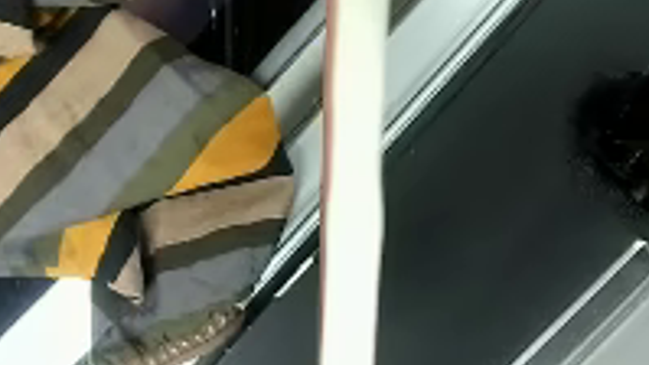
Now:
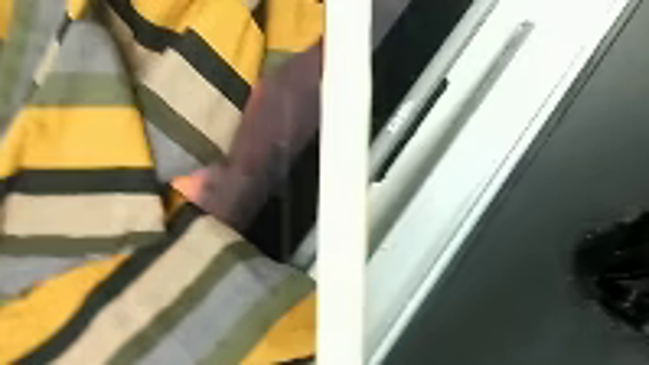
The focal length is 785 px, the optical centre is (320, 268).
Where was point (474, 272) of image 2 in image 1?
[465, 109]
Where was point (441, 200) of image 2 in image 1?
[437, 20]
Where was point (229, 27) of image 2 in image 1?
out of view
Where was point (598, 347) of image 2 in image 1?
[583, 209]
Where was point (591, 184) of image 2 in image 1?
[611, 24]
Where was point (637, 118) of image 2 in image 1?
out of view
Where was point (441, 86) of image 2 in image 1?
out of view
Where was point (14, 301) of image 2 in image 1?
out of view
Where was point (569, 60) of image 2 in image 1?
out of view
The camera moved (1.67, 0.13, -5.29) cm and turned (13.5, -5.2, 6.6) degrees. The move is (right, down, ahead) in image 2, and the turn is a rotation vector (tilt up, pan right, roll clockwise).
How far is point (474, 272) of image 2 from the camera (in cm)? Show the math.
Match in image 1: (465, 109)
Lens distortion: small
Without the rotation = (465, 109) rotated by (-13.5, 5.2, -6.6) degrees = (527, 275)
Disparity in x = 527 - 474 = 53 px
Pixels from centre = 527 - 320 = 207 px
Depth = (focal length · move right - pixels from centre · move ahead) / disparity = (785 · 1.67 - 207 · (-5.29)) / 53 = (1310.95 - (-1095.03)) / 53 = 2405.98 / 53 = 45.4 cm
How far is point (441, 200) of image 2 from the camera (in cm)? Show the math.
Match in image 1: (437, 20)
Lens distortion: small
Without the rotation = (437, 20) rotated by (-13.5, 5.2, -6.6) degrees = (486, 195)
Disparity in x = 486 - 441 = 45 px
Pixels from centre = 486 - 320 = 166 px
Depth = (focal length · move right - pixels from centre · move ahead) / disparity = (785 · 1.67 - 166 · (-5.29)) / 45 = (1310.95 - (-878.14)) / 45 = 2189.09 / 45 = 48.6 cm
